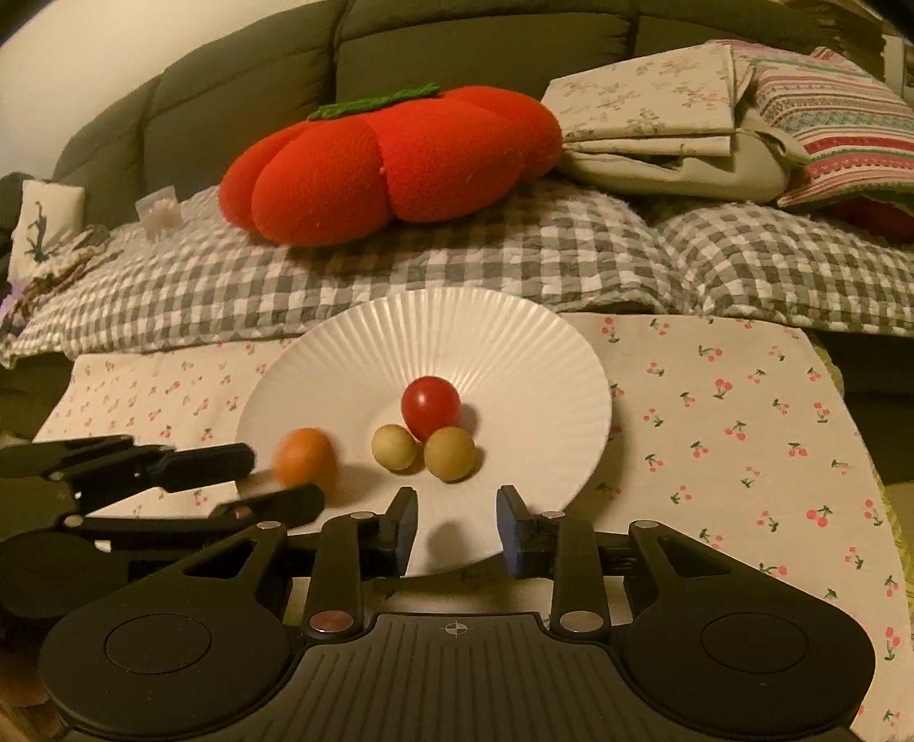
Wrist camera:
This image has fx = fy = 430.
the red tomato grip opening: 0.033 meters.
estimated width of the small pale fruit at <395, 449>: 0.027 meters.
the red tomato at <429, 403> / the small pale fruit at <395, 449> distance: 0.032 meters.
